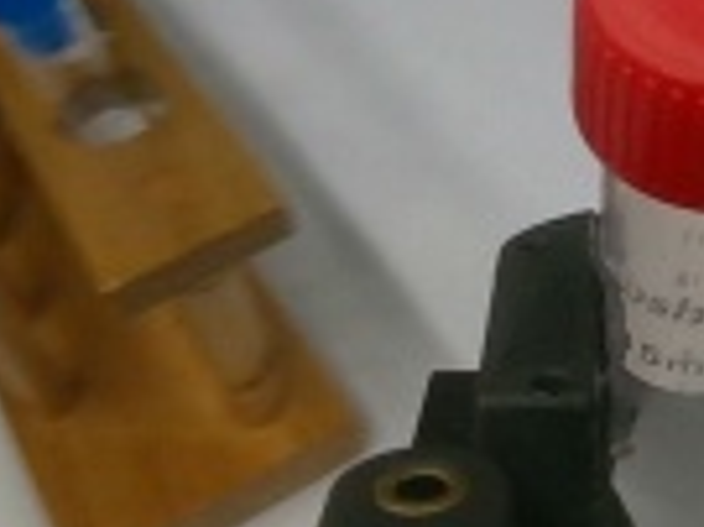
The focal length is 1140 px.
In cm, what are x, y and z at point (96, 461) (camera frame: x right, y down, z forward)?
(-5.5, 4.4, 26.9)

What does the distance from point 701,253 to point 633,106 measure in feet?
0.053

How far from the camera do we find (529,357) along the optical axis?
80 mm

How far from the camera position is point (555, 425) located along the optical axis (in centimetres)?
7.5

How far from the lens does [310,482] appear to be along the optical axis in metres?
0.270

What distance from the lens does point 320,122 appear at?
353 mm

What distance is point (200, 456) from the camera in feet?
0.867

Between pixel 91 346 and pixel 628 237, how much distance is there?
0.232m

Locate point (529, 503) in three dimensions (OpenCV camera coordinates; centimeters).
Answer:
(1.2, 1.6, 7.7)

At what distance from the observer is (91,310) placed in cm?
29.8

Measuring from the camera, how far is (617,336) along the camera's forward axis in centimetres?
8.5

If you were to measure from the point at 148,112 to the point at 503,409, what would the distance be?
17.1 centimetres

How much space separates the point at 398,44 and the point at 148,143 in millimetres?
160

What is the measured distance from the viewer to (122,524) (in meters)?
0.257

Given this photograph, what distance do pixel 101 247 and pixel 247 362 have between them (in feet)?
0.168

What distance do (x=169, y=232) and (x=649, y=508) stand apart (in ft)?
0.432

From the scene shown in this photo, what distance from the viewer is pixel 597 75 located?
61 millimetres

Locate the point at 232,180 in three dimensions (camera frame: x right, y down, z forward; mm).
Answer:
(-21, -16, 218)
